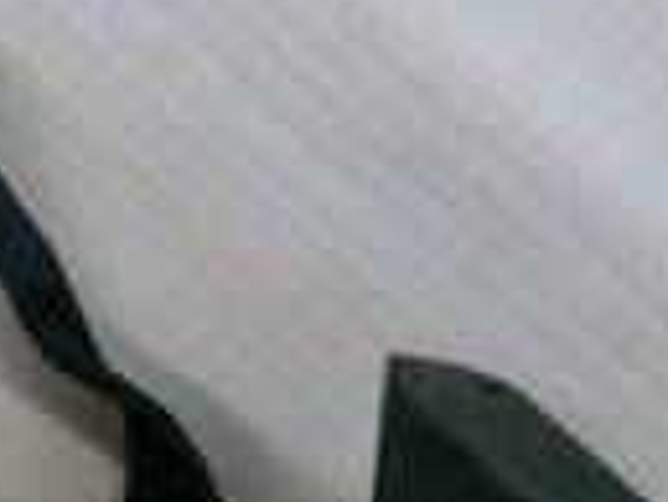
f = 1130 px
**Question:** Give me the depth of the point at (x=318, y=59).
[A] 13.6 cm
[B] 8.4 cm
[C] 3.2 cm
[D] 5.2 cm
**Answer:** A

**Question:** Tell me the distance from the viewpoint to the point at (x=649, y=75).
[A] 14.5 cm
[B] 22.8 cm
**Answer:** A

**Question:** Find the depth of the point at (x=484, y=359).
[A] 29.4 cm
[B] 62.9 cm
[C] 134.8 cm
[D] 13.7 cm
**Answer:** D

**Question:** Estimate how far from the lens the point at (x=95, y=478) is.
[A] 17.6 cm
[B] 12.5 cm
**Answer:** B

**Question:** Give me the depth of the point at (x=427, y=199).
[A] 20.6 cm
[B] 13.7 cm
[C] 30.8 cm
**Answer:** B

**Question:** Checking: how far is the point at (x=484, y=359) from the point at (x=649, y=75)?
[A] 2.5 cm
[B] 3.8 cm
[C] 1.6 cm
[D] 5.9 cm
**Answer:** B

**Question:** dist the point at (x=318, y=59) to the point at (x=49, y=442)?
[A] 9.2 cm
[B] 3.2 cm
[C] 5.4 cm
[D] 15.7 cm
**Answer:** C

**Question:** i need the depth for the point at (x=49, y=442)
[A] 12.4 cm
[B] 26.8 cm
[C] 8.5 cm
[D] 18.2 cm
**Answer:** A

